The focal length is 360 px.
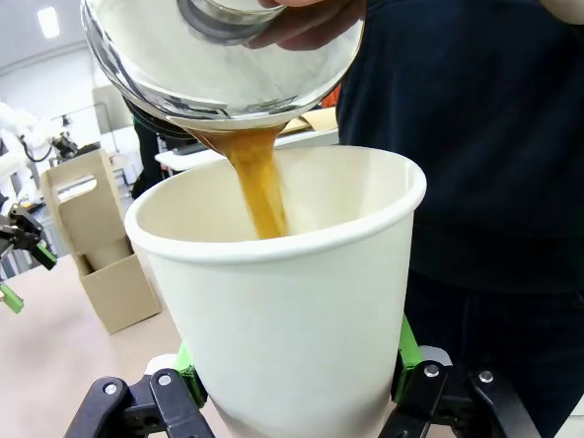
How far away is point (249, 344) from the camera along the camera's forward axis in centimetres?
7.7

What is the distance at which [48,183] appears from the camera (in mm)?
401

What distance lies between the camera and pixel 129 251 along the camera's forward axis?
528 mm

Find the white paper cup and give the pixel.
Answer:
(283, 301)

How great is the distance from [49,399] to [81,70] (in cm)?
632.2

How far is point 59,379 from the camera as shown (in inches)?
13.43

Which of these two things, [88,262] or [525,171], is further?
[88,262]

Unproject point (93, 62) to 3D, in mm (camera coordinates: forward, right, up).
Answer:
(5064, -3351, 2691)

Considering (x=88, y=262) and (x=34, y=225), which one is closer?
(x=34, y=225)

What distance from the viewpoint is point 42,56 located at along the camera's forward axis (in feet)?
14.80

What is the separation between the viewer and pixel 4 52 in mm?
3408

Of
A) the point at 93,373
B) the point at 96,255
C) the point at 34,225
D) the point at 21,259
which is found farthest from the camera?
the point at 21,259

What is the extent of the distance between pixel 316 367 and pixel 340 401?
1.9cm

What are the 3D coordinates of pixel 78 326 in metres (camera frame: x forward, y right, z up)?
(0.445, -0.312, -0.155)

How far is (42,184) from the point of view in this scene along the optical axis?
39.1cm

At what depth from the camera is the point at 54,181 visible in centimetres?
41.3

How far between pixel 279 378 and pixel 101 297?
410mm

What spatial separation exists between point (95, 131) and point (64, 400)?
6.14 m
